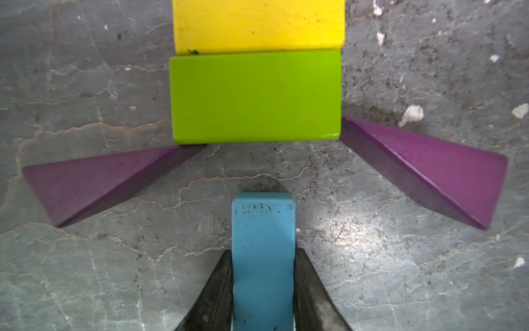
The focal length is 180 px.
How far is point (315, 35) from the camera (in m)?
0.062
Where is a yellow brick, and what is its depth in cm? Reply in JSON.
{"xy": [258, 25], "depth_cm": 6.3}
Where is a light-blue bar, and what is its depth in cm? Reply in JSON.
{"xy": [262, 223], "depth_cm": 8.1}
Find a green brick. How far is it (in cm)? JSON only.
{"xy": [256, 96], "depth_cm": 6.4}
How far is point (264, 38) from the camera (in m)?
0.063
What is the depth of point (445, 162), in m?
0.065
